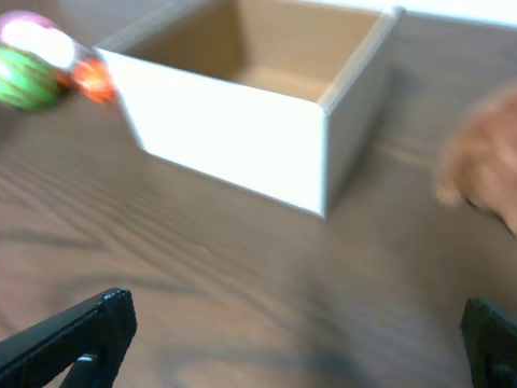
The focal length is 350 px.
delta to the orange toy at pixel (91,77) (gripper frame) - left 9 inches, up 1 inch, forward 13 inches
